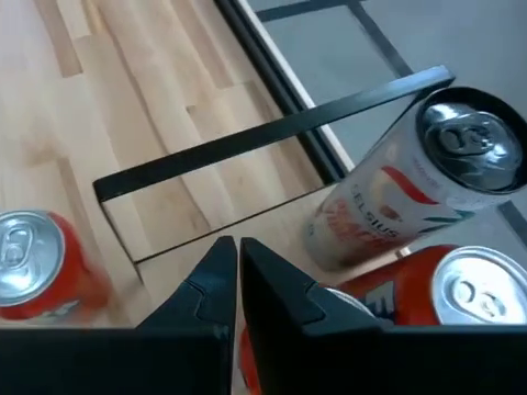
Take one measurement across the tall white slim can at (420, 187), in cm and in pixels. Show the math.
True size ~ 15.2 cm
Edges: (332, 269), (510, 106)
Size in pixels = sqrt((510 - 332)**2 + (269 - 106)**2) = 241 px
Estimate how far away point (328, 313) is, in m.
0.06
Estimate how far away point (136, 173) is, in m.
0.16
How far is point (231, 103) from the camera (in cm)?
39.6
